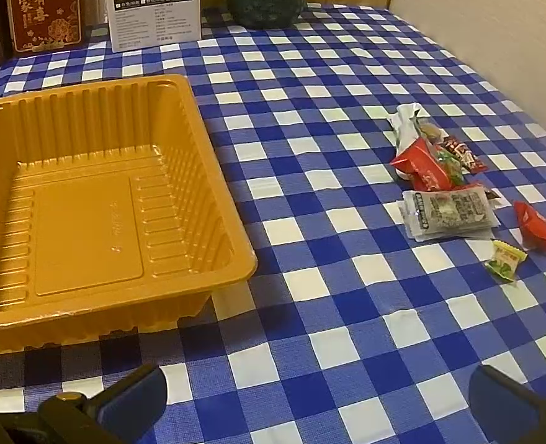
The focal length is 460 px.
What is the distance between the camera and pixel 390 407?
0.854ft

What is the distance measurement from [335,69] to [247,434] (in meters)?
0.490

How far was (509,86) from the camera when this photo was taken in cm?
59.4

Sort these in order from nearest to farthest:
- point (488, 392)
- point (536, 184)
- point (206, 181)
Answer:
1. point (488, 392)
2. point (206, 181)
3. point (536, 184)

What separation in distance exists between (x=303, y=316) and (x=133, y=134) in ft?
0.836

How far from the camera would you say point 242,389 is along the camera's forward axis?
0.268 m

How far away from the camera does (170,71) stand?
56.6 centimetres

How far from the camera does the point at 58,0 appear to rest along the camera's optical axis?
555 millimetres

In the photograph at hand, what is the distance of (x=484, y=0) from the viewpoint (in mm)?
600

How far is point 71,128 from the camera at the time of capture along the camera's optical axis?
415 millimetres

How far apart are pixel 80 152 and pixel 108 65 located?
0.208 meters

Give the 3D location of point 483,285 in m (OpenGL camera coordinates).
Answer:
(0.165, -0.049, -0.337)

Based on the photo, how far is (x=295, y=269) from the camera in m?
0.340

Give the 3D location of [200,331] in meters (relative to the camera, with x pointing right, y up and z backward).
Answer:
(-0.048, -0.071, -0.296)

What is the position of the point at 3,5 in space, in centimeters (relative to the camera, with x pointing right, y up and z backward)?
(-39.8, 31.9, -53.8)

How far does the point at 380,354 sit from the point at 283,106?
0.316m

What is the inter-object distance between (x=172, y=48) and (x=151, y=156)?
0.262 m

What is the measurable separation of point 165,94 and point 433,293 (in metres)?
0.302

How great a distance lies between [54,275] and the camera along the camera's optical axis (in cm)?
32.2

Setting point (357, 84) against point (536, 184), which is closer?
point (536, 184)

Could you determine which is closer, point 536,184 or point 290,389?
point 290,389

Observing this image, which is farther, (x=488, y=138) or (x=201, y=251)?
(x=488, y=138)

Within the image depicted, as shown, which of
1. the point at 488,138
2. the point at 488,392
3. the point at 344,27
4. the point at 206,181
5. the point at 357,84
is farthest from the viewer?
the point at 344,27
